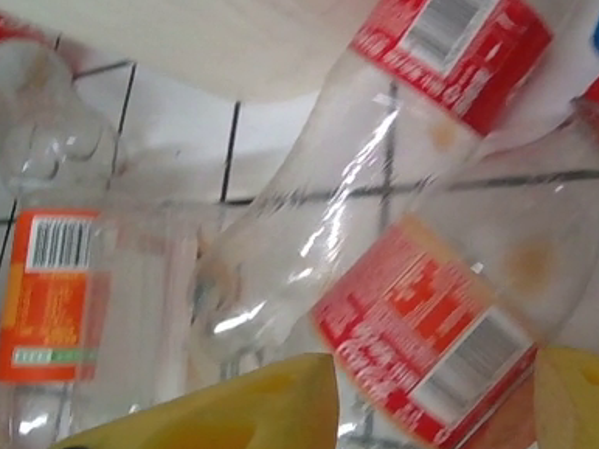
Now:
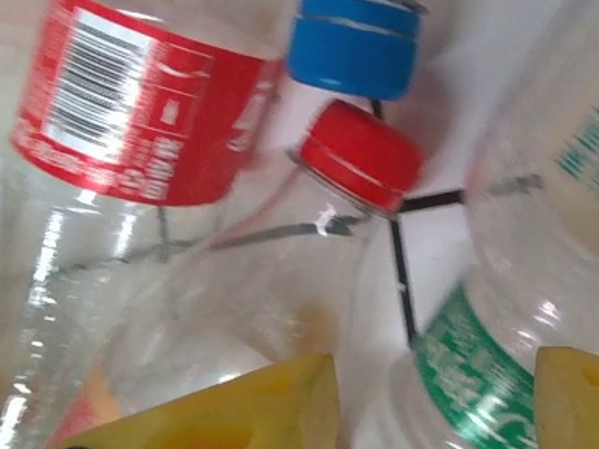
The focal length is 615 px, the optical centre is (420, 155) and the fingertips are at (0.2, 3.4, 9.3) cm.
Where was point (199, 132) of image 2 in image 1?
[501, 74]
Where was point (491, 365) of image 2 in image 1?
out of view
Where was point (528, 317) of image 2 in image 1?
out of view
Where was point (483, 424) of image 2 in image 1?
out of view
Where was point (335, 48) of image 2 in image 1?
out of view
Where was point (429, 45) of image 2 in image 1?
out of view
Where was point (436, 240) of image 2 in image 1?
out of view
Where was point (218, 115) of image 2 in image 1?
[514, 67]
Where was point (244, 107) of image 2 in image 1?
[528, 71]
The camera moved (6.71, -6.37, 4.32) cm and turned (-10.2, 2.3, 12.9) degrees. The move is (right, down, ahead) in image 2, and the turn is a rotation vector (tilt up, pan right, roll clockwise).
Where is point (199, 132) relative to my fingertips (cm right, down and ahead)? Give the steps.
In image 1: (501, 74)
Lens distortion: small
Corrected for the turn = (501, 74) rotated by (10.2, -2.3, -12.9) degrees = (446, -54)
Shift in x = 446 - 199 = 247 px
Pixels from centre = 446 - 420 = 26 px
Depth = (focal length * move right - pixels from centre * move ahead) / shift = (615 * 6.71 - 26 * 4.32) / 247 = (4126.65 - 112.32) / 247 = 4014.33 / 247 = 16.3 cm
Right of the camera = (x - centre x) * depth / focal length = (199 - 420) * 16.3 / 615 = -5.9 cm
Down from the camera = (y - centre y) * depth / focal length = (132 - 155) * 16.3 / 615 = -0.6 cm
Offset = (right, down, depth) - fingertips = (-5.9, -0.6, 16.3) - (0.2, 3.4, 9.3) = (-6.1, -4.0, 7.0) cm
Is that point where the fingertips would close? no
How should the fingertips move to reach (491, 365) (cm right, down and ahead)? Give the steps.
In image 1: out of view, so can't triangulate
Depth ≈ 10.7 cm
Right of the camera = (x - centre x) * depth / focal length = (491 - 420) * 10.7 / 615 = 1.2 cm
Down from the camera = (y - centre y) * depth / focal length = (365 - 155) * 10.7 / 615 = 3.7 cm
Offset = (right, down, depth) - fingertips = (1.2, 3.7, 10.7) - (0.2, 3.4, 9.3) = (1.0, 0.3, 1.4) cm
Is that point where the fingertips would close? maybe
